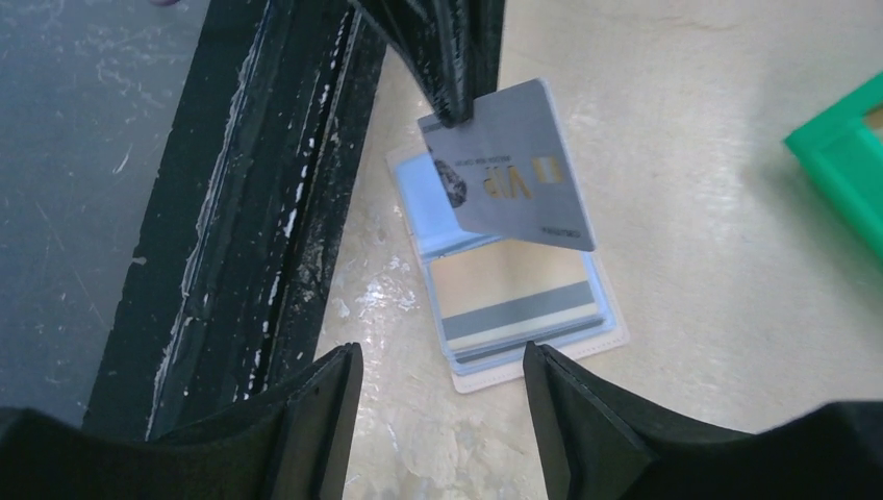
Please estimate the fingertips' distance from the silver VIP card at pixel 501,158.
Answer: around 0.072 metres
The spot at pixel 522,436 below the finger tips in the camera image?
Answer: yes
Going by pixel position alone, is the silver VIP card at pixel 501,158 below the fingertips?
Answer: no
